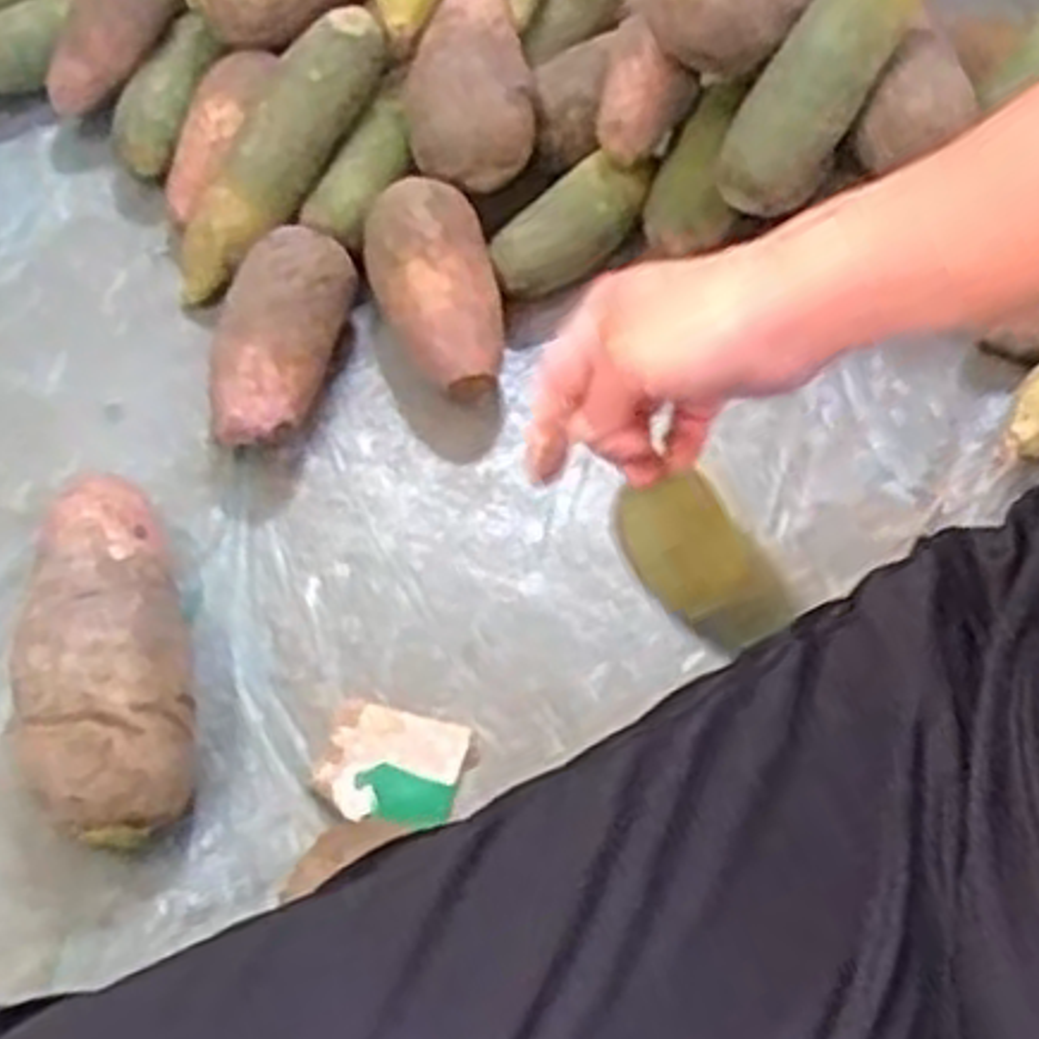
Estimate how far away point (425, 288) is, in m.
0.852
